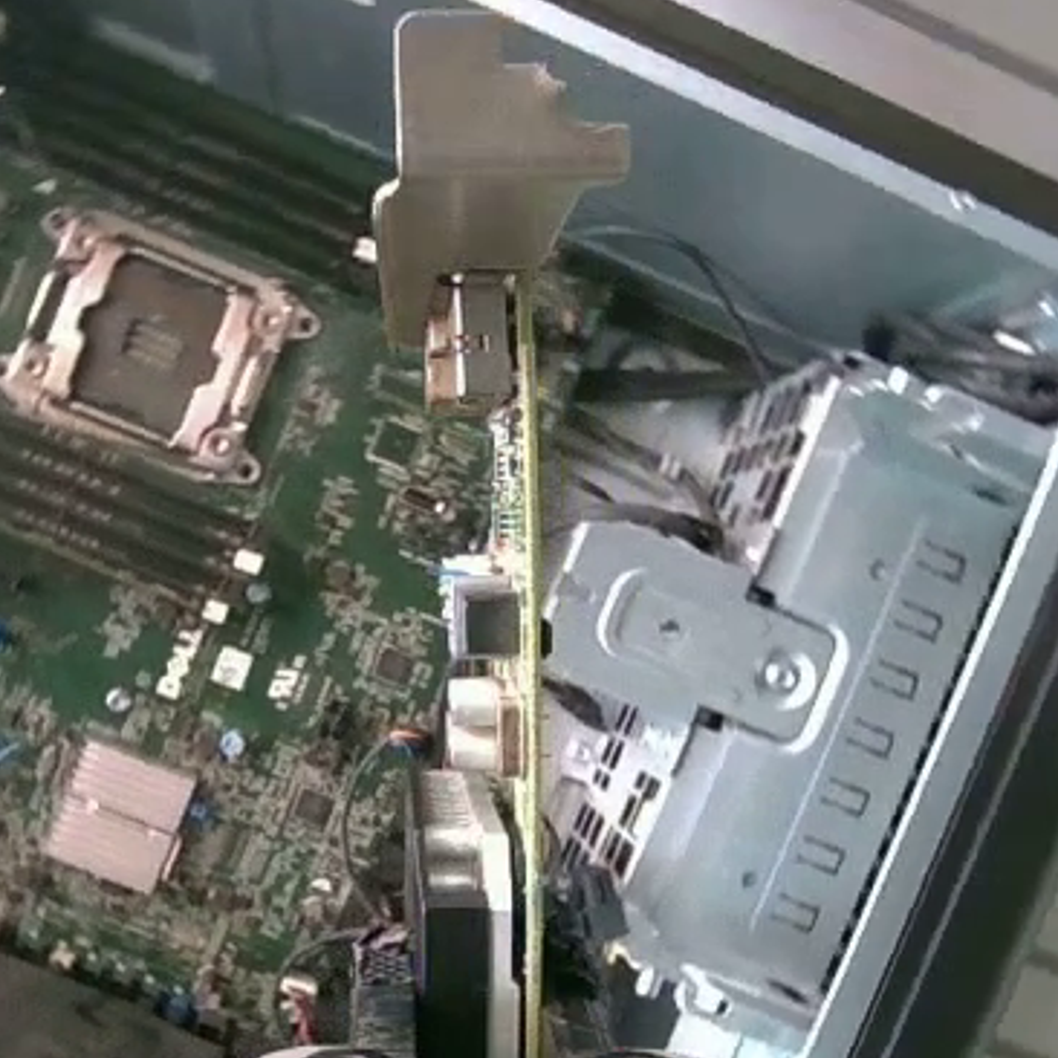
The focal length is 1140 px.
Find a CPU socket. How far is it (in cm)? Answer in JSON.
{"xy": [154, 339], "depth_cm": 40.0}
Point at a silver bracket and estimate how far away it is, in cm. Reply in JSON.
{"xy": [495, 166], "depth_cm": 12.8}
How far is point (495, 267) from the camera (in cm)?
14.2
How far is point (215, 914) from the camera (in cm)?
41.2
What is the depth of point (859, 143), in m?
0.26
